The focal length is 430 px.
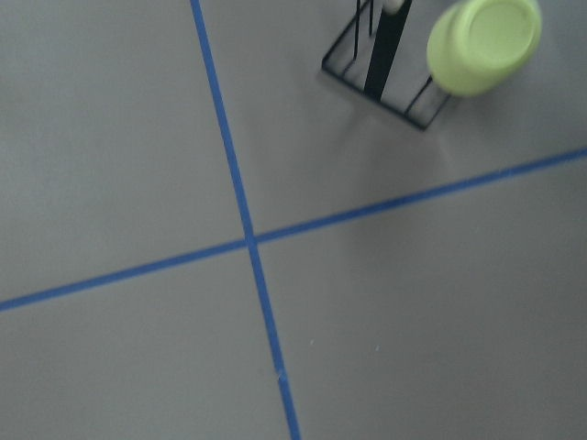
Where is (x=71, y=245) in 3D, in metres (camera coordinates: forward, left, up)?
(0.476, 0.249, -0.025)

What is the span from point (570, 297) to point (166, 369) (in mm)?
430

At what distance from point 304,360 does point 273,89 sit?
0.305 m

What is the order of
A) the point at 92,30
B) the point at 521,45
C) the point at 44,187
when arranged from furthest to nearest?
the point at 92,30 → the point at 44,187 → the point at 521,45

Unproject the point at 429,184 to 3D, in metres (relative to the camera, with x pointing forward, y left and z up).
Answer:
(0.473, -0.150, 0.042)

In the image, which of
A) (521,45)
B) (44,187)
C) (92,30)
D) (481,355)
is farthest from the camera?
(92,30)

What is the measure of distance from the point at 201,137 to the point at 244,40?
0.130 m

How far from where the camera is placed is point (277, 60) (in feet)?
1.651

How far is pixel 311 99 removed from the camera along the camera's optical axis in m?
0.493

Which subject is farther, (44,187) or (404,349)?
(44,187)

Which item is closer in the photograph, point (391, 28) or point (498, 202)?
point (391, 28)

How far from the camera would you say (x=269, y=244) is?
46.8 centimetres

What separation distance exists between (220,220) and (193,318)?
0.360ft

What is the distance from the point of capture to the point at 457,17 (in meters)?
0.336

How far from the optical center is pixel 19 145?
499 mm

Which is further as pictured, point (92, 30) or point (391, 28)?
point (92, 30)

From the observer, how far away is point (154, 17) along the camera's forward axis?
52.3 cm

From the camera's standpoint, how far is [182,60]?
0.511 metres

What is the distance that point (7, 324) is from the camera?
46.2cm

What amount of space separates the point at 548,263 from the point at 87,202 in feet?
1.677

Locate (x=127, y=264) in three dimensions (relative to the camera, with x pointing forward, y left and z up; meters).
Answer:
(0.470, 0.183, -0.046)

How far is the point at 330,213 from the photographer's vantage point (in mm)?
471

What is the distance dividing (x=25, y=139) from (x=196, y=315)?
0.959 feet
